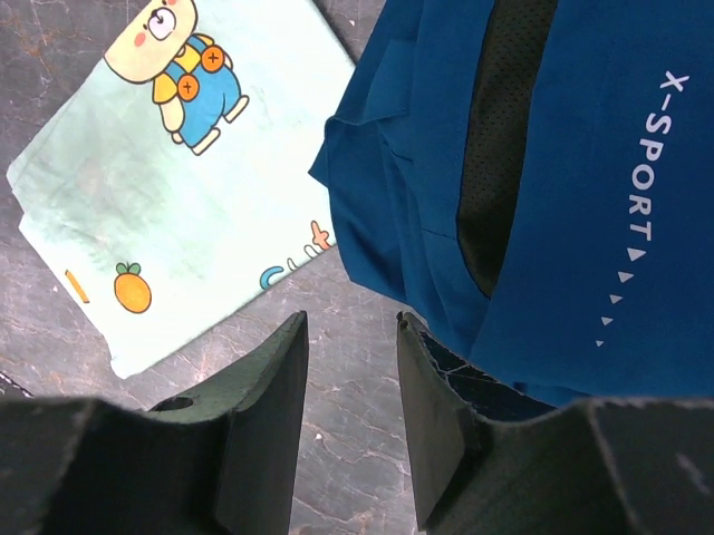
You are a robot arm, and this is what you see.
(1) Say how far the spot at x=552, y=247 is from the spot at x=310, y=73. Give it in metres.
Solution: 0.175 m
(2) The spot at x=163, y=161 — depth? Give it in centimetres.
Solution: 30.2 cm
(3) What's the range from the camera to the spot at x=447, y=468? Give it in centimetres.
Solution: 6.6 cm
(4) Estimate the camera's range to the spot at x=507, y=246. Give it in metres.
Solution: 0.168 m
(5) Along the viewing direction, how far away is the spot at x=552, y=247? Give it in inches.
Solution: 6.0 in
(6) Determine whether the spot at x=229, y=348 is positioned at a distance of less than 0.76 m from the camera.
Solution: Yep
